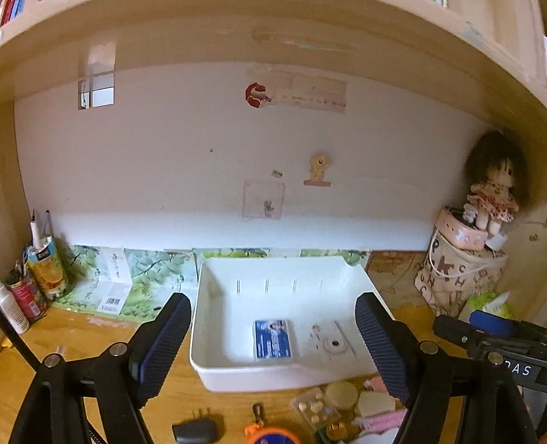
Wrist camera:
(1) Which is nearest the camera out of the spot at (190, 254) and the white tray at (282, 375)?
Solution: the white tray at (282, 375)
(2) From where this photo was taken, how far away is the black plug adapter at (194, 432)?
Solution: around 22.8 cm
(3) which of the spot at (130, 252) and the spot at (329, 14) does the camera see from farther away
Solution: the spot at (130, 252)
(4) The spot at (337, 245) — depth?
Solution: around 50.5 cm
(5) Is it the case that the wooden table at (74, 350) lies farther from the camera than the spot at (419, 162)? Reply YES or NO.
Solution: NO
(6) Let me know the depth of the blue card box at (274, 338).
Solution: around 37.6 cm
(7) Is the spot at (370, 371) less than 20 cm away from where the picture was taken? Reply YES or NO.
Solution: NO
